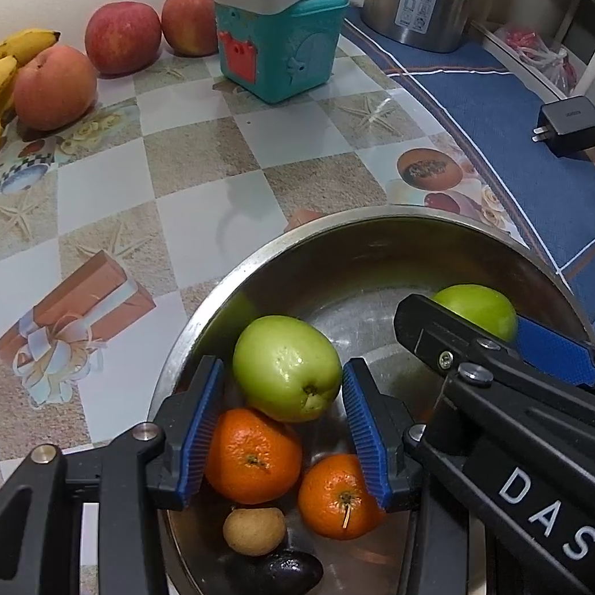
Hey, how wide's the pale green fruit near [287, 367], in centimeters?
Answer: 3.8 cm
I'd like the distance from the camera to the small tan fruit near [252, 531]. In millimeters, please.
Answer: 108 mm
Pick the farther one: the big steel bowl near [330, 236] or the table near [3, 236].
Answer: the table
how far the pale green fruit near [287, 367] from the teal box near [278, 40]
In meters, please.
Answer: 0.198 m
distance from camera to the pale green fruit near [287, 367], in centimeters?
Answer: 10.3 cm
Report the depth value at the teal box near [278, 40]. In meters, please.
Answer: 0.191 m
